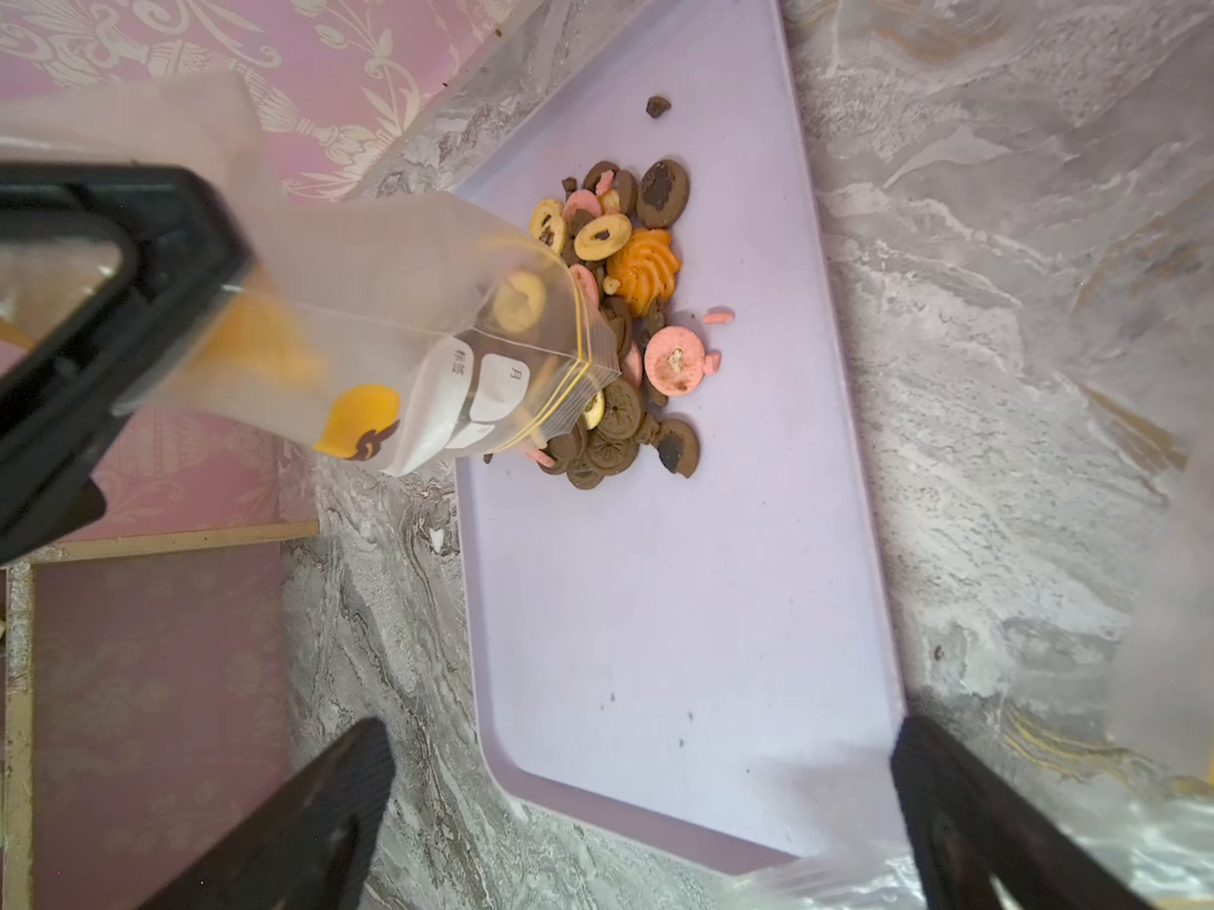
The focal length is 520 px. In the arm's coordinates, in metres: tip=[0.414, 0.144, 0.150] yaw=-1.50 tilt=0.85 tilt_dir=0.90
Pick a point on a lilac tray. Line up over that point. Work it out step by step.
Lilac tray: pixel (688, 686)
Spot straight below the gripper: (863, 615)
Gap right in the image ≈ -0.082 m
Gap up in the image ≈ -0.044 m
Image right, in the arm's axes = (cos(yaw), sin(yaw)) = (cos(-1.50), sin(-1.50)) = (0.071, -0.997)
Image up, in the arm's axes = (-sin(yaw), cos(yaw)) = (0.997, 0.071)
Move = gap right × image right + gap up × image up = -0.082 × (0.071, -0.997) + (-0.044) × (0.997, 0.071) = (-0.050, 0.079) m
Target = tip + move = (0.414, 0.144) + (-0.050, 0.079) = (0.364, 0.223) m
Length of the move = √((-0.050)² + 0.079²) = 0.093 m
Lined up before moving (within 0.02 m)? 0.093 ≥ 0.02, so no
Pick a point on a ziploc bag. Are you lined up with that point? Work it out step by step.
Ziploc bag: pixel (390, 363)
Spot straight below the gripper: (863, 615)
Gap right in the image ≈ -0.062 m
Gap up in the image ≈ 0.073 m
Image right, in the arm's axes = (cos(yaw), sin(yaw)) = (cos(-1.50), sin(-1.50)) = (0.071, -0.997)
Image up, in the arm's axes = (-sin(yaw), cos(yaw)) = (0.997, 0.071)
Move = gap right × image right + gap up × image up = -0.062 × (0.071, -0.997) + 0.073 × (0.997, 0.071) = (0.068, 0.067) m
Target = tip + move = (0.414, 0.144) + (0.068, 0.067) = (0.482, 0.211) m
Length of the move = √(0.068² + 0.067²) = 0.095 m
Lined up (within 0.02 m)? 0.095 ≥ 0.02, so no
